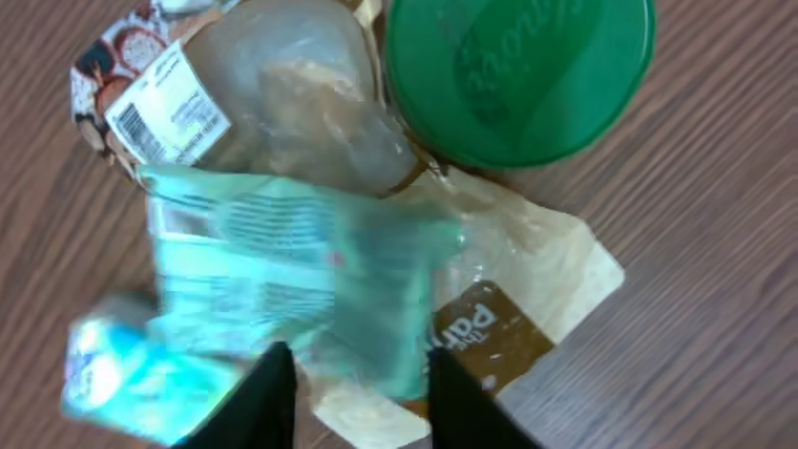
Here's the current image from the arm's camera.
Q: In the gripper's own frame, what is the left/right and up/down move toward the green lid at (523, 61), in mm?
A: Go 38 mm to the right and 60 mm up.
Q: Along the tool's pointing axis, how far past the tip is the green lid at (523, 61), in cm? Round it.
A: Something like 4 cm.
